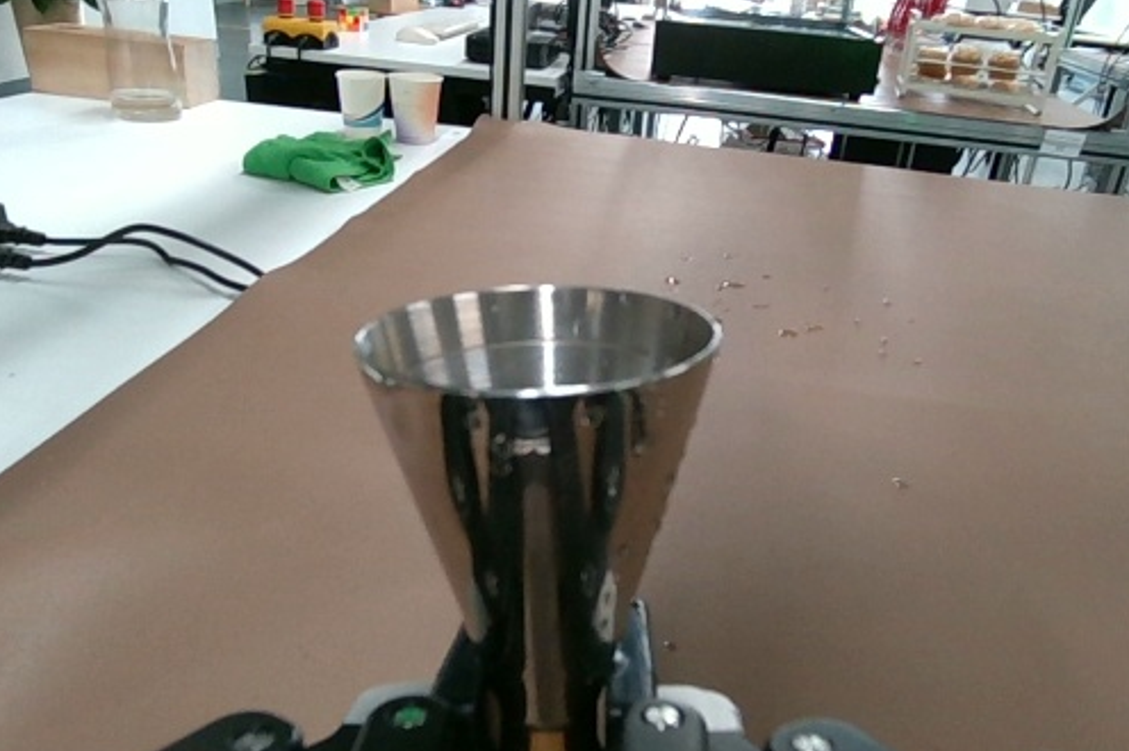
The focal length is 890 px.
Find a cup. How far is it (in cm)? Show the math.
Position in the image: (415, 89)
Opposite edges: (415, 73), (415, 142)
Span in the image = 142 - 73 = 69 px
True span ≈ 9.0 cm
Distance from the camera = focal length * true span / span in the image = 890 * 9.0 / 69 = 116.1 cm
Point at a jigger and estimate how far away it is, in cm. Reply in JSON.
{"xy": [538, 406], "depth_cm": 9.6}
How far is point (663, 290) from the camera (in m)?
0.77
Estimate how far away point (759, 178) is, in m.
1.17
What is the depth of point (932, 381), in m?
0.65
